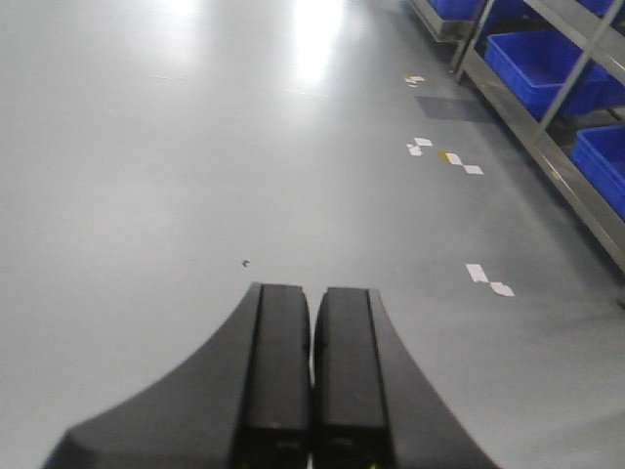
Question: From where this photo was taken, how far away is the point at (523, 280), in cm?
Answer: Roughly 150.0 centimetres

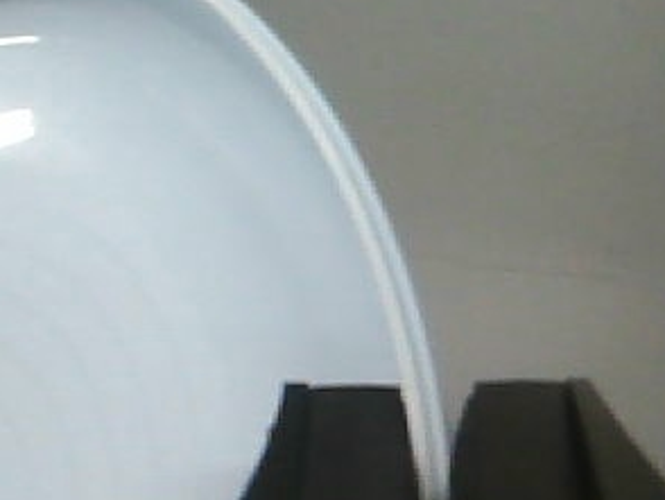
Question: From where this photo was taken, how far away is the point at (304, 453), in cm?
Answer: Roughly 10.2 centimetres

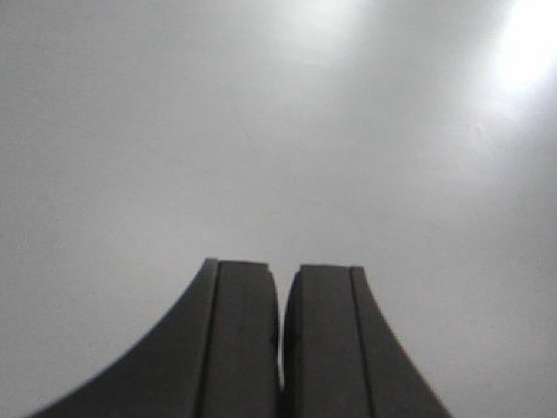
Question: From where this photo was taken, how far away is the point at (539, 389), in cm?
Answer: Roughly 121.6 centimetres

